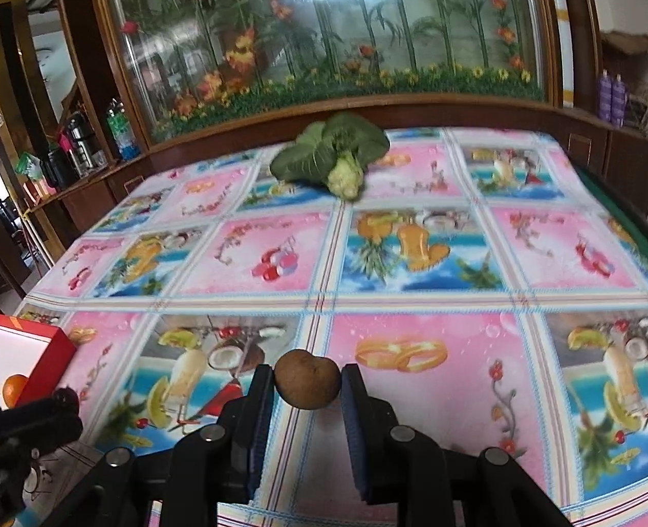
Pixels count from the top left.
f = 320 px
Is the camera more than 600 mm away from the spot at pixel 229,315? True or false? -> false
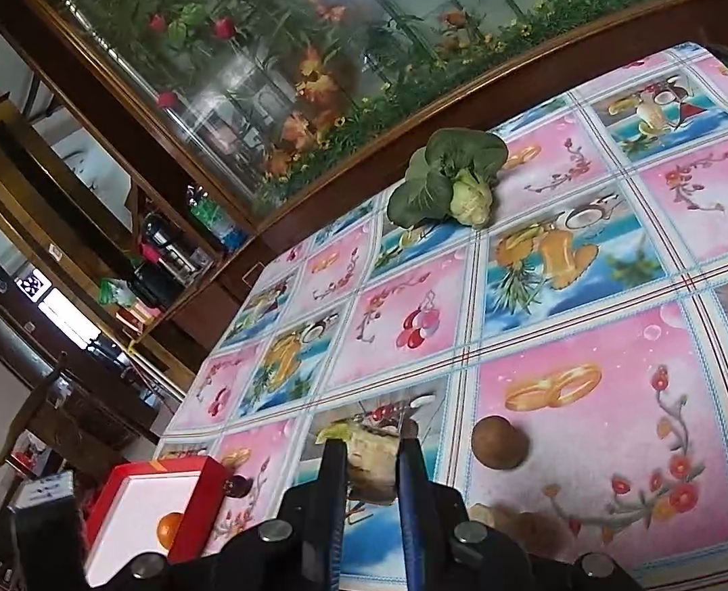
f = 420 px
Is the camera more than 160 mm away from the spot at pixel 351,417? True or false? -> true
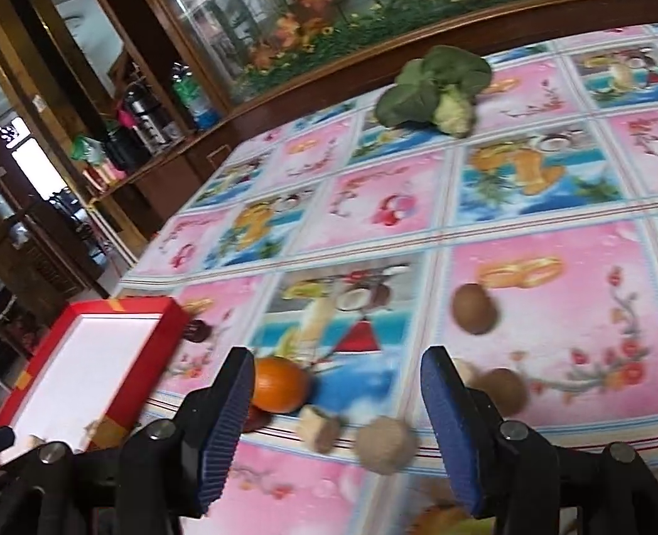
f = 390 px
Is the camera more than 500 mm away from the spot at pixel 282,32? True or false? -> true
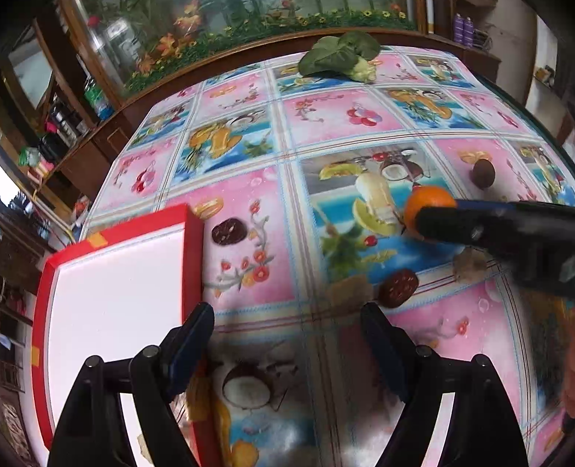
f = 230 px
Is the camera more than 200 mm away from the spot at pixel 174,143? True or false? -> true
